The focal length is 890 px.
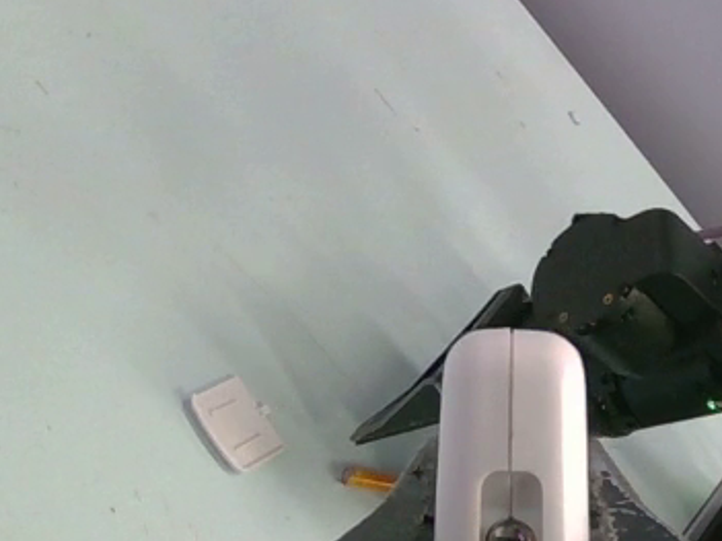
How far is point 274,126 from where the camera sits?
0.628 m

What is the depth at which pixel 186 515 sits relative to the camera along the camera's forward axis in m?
0.458

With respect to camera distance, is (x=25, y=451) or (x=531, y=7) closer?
(x=25, y=451)

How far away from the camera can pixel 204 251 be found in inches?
21.61

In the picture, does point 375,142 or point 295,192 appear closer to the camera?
point 295,192

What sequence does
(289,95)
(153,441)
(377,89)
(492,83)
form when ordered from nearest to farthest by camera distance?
(153,441)
(289,95)
(377,89)
(492,83)

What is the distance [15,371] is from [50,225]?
8.9cm

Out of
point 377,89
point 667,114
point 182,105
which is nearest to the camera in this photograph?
point 182,105

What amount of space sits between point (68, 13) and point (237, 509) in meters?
0.329

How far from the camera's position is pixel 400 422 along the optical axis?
0.468 metres

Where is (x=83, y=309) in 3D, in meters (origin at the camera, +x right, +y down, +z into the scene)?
(-0.141, 0.022, 0.496)

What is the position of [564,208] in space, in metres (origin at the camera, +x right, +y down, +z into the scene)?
(0.170, -0.052, 0.726)

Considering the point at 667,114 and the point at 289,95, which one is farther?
the point at 667,114

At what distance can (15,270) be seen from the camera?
0.492 m

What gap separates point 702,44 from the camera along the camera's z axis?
80.7 cm

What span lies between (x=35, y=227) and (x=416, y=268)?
23.5cm

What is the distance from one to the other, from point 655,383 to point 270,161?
12.40 inches

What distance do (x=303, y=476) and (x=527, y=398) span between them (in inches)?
16.47

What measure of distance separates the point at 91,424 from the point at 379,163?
0.285 m

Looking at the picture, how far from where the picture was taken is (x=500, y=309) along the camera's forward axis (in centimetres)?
48.5

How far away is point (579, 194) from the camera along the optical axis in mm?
745

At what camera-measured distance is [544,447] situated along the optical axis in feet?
0.293

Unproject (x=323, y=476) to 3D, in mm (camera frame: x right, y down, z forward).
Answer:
(-19, 116, 502)
